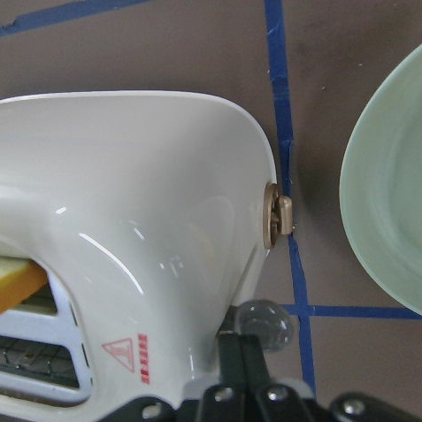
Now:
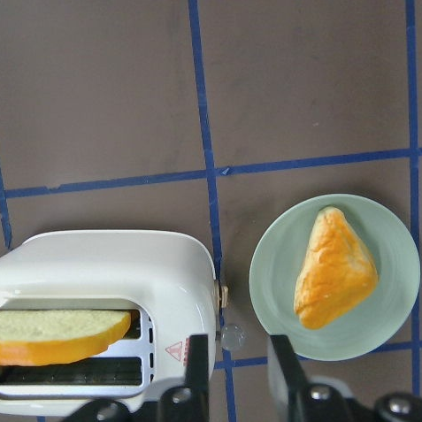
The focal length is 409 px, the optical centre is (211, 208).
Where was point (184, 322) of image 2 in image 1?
[128, 302]
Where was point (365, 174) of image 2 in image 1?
out of view
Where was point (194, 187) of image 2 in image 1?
[237, 0]
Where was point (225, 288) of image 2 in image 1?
[286, 202]
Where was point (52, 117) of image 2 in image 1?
out of view
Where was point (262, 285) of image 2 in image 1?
[368, 193]
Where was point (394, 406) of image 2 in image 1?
on the gripper
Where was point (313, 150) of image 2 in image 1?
out of view
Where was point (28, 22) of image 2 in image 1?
out of view
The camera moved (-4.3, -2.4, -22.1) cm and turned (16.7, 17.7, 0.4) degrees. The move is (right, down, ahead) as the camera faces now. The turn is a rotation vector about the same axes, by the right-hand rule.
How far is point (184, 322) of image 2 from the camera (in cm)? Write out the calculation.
In image 1: (128, 302)
Lens distortion: small
With the camera's turn undone = (128, 302) rotated by (-16.7, -17.7, -0.4) degrees = (-39, 467)
Shift in x = -39 - 184 = -223 px
Pixels from centre = -39 - 211 = -250 px
Depth = (focal length · move right - pixels from centre · move ahead) / shift = (409 · (-4.3) - (-250) · (-22.1)) / (-223) = (-1758.7 - 5525) / (-223) = -7283.7 / (-223) = 32.7 cm
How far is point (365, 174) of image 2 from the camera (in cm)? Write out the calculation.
In image 1: out of view, so can't triangulate
Depth by eye ≈ 47.5 cm
